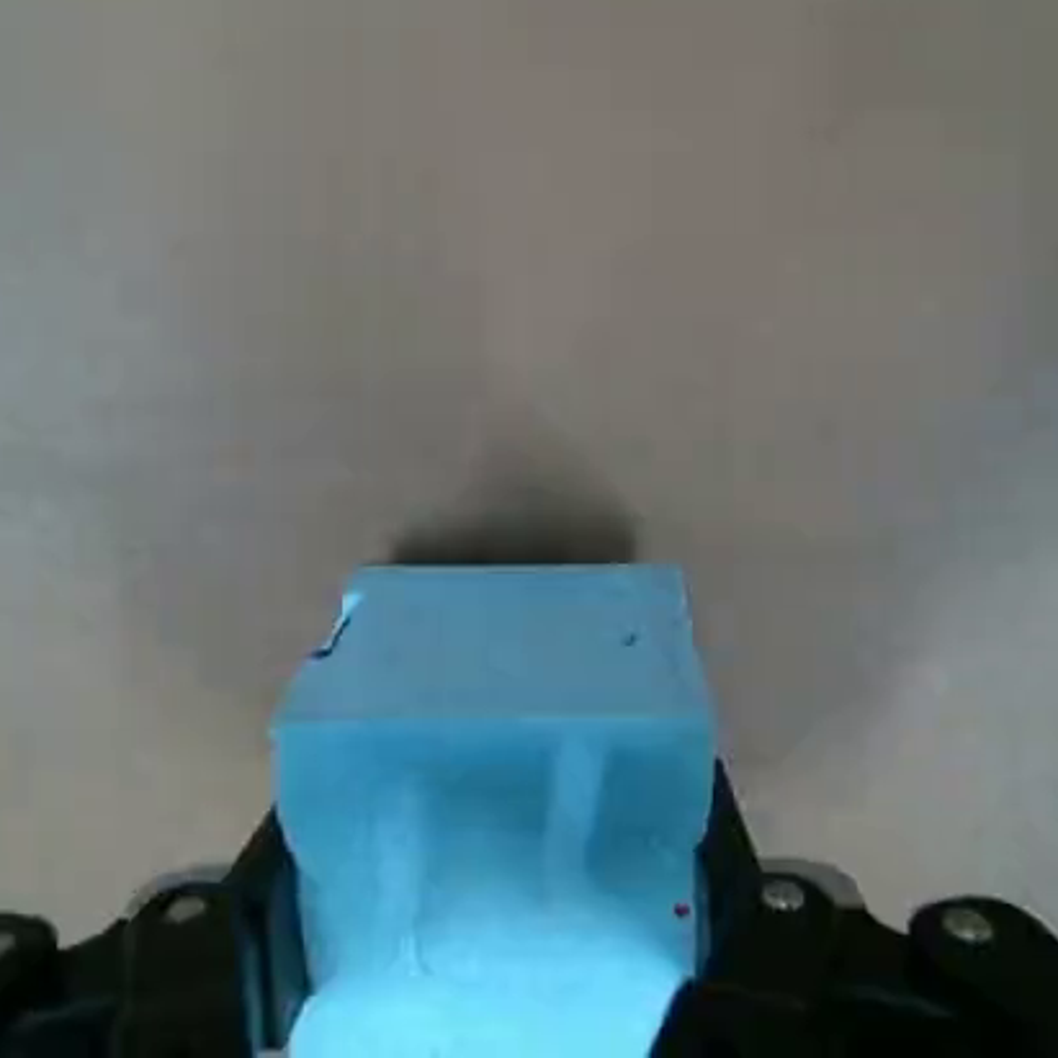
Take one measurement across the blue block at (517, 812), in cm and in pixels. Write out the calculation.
Real span ~ 5.4 cm
Endpoints: (279, 812), (706, 812)
Apparent span = 706 - 279 = 427 px
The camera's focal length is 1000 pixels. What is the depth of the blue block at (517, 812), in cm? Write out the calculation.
Distance = focal length * real span / apparent span = 1000 * 5.4 / 427 = 12.6 cm
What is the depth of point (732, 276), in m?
0.182
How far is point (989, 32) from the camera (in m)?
0.174
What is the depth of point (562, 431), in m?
0.187
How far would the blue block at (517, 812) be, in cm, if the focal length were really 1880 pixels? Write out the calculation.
Distance = focal length * real span / apparent span = 1880 * 5.4 / 427 = 23.8 cm
